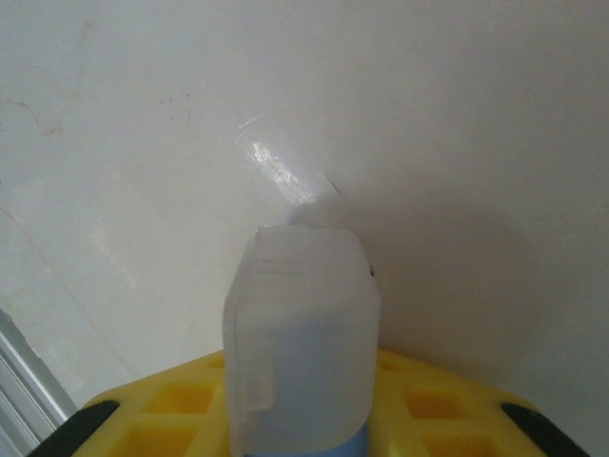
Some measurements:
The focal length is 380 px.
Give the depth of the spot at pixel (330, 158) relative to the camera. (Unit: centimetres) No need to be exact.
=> 8 cm.
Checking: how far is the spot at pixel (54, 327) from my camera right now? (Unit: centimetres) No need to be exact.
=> 16 cm.
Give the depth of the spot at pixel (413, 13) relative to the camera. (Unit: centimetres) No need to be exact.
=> 7 cm.
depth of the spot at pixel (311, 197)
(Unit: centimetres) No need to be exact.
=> 8 cm.
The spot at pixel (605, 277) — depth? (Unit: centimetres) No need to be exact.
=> 6 cm.
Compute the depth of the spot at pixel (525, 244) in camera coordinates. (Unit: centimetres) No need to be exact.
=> 7 cm.
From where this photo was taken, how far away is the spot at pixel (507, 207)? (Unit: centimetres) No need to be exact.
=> 7 cm.
